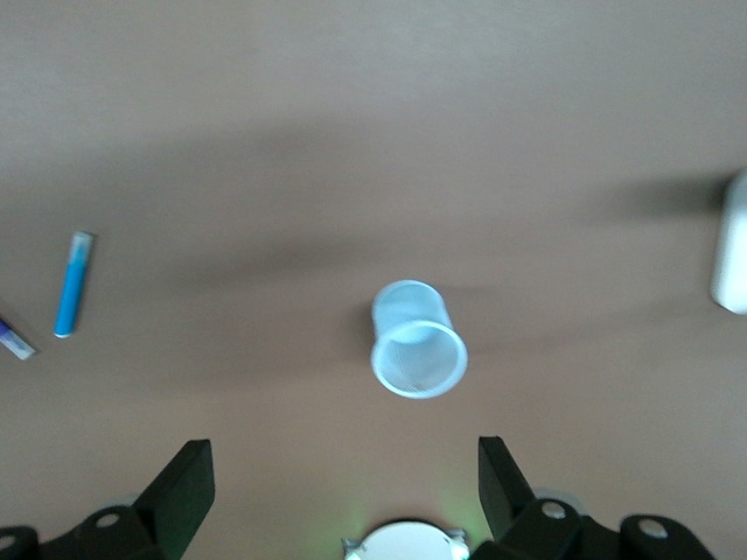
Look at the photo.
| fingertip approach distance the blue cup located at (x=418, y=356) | 35 cm |
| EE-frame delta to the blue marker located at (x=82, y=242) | 30 cm to the left; 7 cm up; 33 cm forward |
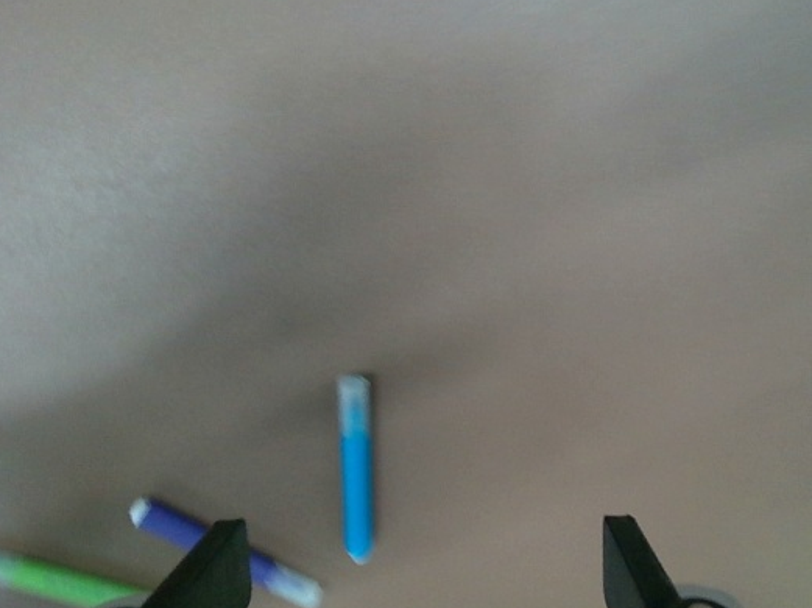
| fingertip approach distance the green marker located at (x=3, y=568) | 21 cm |
